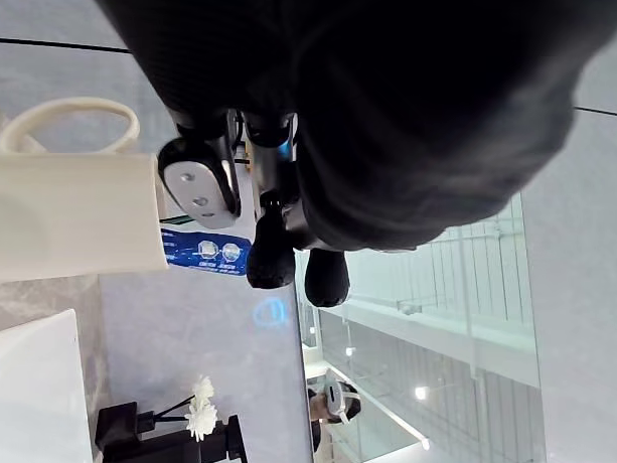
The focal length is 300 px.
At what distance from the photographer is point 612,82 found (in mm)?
696

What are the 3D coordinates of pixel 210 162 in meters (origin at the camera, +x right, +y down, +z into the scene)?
(-0.028, -0.019, 0.089)

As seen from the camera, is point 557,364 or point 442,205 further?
point 557,364

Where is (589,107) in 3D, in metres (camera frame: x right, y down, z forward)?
(0.640, -0.283, 0.689)

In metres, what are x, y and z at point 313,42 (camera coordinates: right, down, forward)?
(0.001, -0.031, 0.052)

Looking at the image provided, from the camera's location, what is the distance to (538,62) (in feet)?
0.138

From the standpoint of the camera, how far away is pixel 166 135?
54.5cm

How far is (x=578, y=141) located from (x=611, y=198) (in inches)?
6.10

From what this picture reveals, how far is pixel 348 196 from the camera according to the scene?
67mm

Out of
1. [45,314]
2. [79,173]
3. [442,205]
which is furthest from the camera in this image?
[45,314]

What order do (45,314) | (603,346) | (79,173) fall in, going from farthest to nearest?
1. (603,346)
2. (45,314)
3. (79,173)

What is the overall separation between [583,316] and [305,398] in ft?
2.274

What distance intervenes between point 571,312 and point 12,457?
3.365 ft

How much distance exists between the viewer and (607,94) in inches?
27.25

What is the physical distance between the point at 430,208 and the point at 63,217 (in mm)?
178

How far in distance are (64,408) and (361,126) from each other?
41.5 cm

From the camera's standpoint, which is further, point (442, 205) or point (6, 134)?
point (6, 134)

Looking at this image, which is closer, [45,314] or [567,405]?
[45,314]

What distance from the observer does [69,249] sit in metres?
0.167

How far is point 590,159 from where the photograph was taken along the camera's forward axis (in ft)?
2.351

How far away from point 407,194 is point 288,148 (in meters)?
0.055

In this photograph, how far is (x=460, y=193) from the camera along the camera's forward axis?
5.9cm

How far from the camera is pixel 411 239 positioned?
0.244 ft
